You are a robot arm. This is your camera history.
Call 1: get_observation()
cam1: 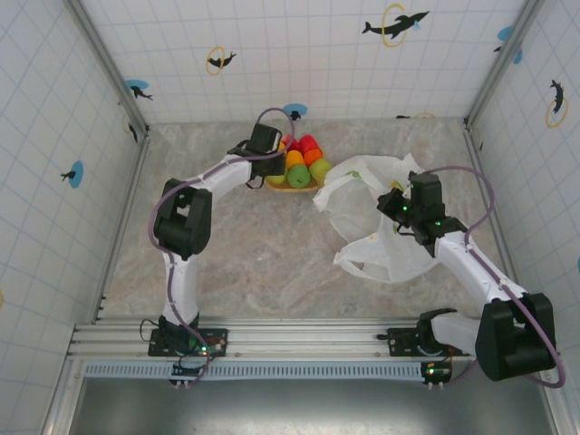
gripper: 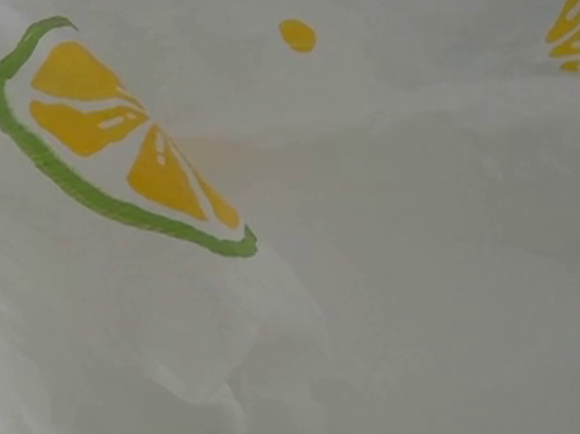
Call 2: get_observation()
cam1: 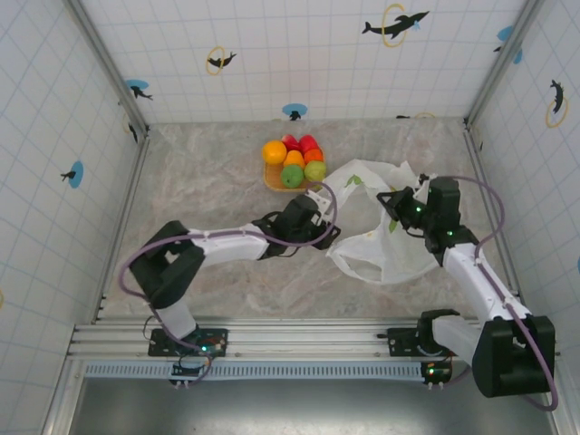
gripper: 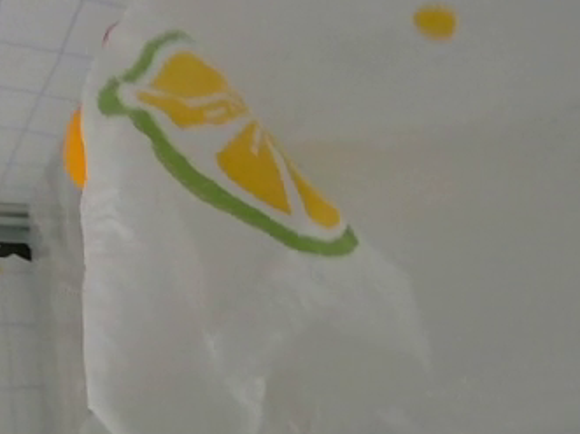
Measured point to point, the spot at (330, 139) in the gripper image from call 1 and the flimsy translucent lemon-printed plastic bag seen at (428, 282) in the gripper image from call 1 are 2.4 inches apart.
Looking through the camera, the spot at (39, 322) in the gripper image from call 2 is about 32.3 inches away.
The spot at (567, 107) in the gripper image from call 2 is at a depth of 10.0 inches.
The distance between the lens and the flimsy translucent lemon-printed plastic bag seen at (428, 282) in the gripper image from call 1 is 8.8 inches.
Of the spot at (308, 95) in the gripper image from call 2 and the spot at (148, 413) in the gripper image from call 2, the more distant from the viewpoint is the spot at (308, 95) in the gripper image from call 2.
